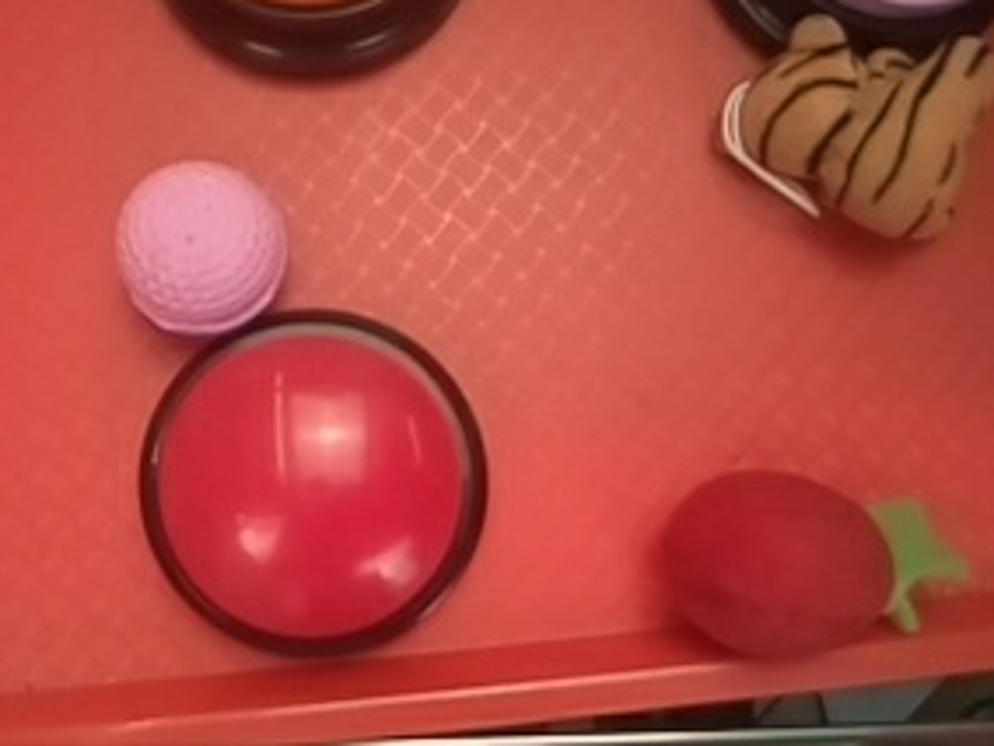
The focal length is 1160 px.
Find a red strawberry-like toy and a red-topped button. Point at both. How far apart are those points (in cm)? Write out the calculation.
Red strawberry-like toy: pixel (782, 562), depth ≈ 27.9 cm
Red-topped button: pixel (313, 488), depth ≈ 27.6 cm
Difference across the image ≈ 11.5 cm
Depth difference = 27.9 - 27.6 = 0.3 cm
Total distance = √(difference across the image² + depth difference²) = √(11.5² + 0.3²) = 11.5 cm
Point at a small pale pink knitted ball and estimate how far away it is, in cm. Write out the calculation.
Location: (201, 239)
Opposite edges: (201, 162), (201, 337)
Size in pixels = 337 - 162 = 175 px
Real size ≈ 4.2 cm
Depth = focal length × real size / size in pixels = 1160 × 4.2 / 175 = 27.8 cm
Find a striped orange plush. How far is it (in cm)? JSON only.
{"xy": [866, 127], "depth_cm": 28.4}
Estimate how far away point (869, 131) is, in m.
0.282
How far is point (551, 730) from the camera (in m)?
0.309
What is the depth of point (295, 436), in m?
0.276
